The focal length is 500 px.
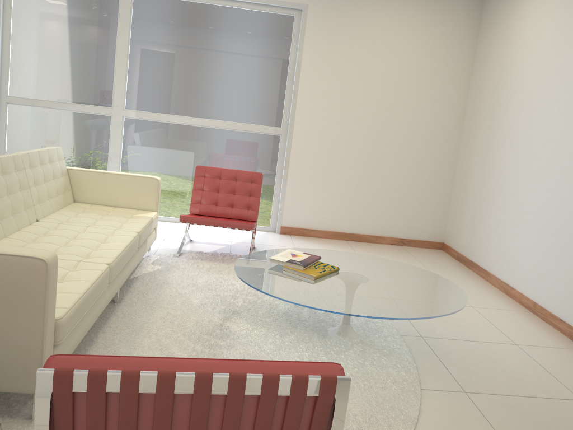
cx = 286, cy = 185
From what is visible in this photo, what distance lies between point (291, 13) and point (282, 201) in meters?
2.20

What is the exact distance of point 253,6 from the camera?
569 cm

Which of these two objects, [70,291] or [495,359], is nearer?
[70,291]

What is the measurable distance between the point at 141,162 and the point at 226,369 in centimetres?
502

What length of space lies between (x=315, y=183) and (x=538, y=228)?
252 cm

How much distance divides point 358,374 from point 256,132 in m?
3.62

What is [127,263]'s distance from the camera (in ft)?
11.2

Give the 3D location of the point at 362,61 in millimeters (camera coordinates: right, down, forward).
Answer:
(898, -1462, 5823)

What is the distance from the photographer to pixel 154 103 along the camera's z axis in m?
5.77

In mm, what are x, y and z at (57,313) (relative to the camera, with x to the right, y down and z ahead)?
(-994, 556, 2153)

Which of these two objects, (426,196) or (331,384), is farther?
(426,196)

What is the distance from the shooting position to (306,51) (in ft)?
18.9

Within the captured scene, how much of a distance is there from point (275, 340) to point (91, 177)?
2296mm

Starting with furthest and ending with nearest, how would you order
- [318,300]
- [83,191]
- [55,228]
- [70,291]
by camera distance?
1. [83,191]
2. [55,228]
3. [318,300]
4. [70,291]

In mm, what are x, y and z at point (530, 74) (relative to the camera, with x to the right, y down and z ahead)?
(2314, -1059, 4704)

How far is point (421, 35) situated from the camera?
583 centimetres

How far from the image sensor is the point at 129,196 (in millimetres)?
4386

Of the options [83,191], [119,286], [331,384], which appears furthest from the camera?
[83,191]

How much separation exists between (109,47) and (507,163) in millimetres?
4484

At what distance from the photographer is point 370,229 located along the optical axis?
6123mm

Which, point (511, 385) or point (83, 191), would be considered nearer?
point (511, 385)

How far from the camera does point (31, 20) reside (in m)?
5.53

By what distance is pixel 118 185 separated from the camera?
14.3 ft
